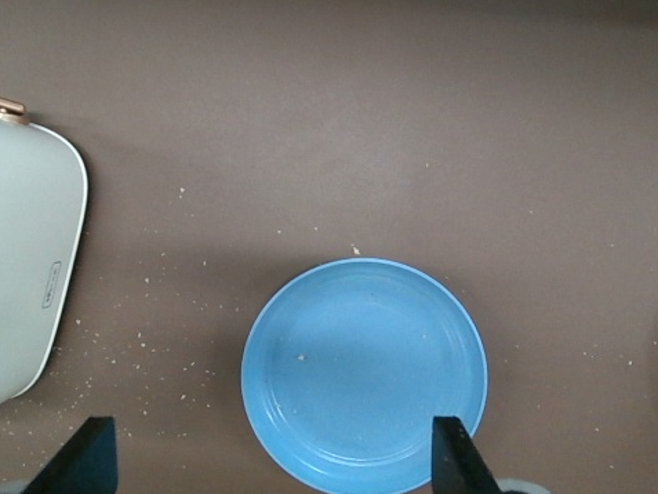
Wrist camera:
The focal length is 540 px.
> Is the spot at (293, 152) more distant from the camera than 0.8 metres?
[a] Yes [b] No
b
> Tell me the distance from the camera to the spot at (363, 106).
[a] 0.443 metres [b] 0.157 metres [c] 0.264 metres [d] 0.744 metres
a
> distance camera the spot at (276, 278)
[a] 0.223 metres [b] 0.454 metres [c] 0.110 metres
b
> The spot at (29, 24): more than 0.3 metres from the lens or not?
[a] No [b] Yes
b
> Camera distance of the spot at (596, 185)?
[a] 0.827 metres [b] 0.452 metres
b
